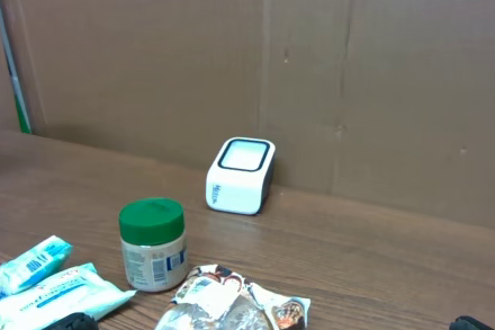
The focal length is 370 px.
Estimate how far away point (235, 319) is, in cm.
32.1
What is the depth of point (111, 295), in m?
0.353
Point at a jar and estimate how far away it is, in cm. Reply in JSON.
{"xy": [151, 216], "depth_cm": 37.2}
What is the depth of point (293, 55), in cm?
59.4
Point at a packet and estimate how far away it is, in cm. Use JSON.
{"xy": [71, 292], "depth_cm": 34.4}
